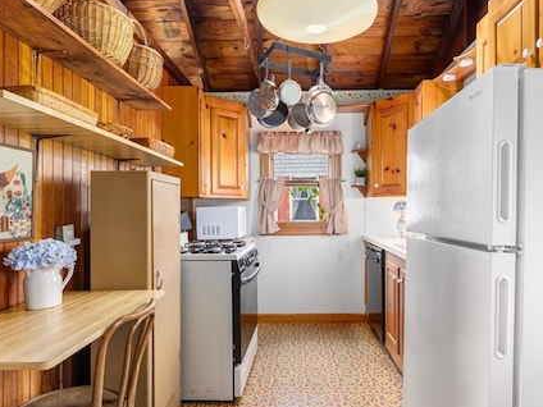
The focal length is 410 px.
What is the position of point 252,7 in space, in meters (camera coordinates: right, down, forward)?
(-0.15, -1.69, 3.62)

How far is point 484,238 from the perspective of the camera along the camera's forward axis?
1.16 m

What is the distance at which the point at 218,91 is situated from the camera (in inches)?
183

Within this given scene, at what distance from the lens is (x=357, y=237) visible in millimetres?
4543

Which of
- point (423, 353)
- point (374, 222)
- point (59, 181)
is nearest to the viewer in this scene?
point (423, 353)

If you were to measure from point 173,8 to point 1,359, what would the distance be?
9.80 ft

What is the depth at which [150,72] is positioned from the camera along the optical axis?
251 cm

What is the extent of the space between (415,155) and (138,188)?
1.40 meters

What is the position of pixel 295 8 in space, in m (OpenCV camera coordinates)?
(0.10, -0.77, 1.64)

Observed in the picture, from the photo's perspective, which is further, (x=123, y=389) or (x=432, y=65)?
(x=432, y=65)

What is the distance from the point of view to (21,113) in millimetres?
1546

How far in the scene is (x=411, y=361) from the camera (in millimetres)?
1793

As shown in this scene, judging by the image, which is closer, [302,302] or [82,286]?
[82,286]

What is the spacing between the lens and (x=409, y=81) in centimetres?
439

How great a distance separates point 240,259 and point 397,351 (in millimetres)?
1411

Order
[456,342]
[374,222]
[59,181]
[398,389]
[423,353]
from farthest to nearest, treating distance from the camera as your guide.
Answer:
[374,222]
[398,389]
[59,181]
[423,353]
[456,342]

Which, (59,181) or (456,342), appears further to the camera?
(59,181)

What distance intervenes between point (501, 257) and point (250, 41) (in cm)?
336

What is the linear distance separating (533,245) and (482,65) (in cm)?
138

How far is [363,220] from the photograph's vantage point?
455 centimetres

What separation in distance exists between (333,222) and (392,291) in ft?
4.59

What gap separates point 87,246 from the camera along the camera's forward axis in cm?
248

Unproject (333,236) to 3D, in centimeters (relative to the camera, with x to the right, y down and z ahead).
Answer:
(71, 37, 457)
